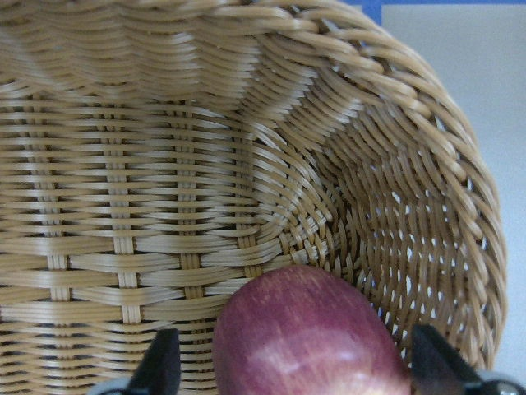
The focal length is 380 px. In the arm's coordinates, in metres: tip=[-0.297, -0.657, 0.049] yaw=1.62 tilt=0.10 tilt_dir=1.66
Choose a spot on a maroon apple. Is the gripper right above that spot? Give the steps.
Maroon apple: at (308, 337)
Where the gripper would land: (292, 335)
Gap right in the picture ≈ 0.002 m
Gap up in the picture ≈ 0.010 m
Picture right, in the arm's axes = (cos(yaw), sin(yaw)) = (cos(1.62), sin(1.62)) = (-0.049, 0.999)
Picture up, in the arm's axes = (-sin(yaw), cos(yaw)) = (-0.999, -0.049)
Move = gap right × picture right + gap up × picture up = 0.002 × (-0.049, 0.999) + 0.010 × (-0.999, -0.049) = (-0.010, 0.002) m
Goal = tip + move = (-0.297, -0.657) + (-0.010, 0.002) = (-0.307, -0.655) m
Distance to move = √((-0.010)² + 0.002²) = 0.010 m
Lined up (within 0.02 m)? 0.010 < 0.02, so yes
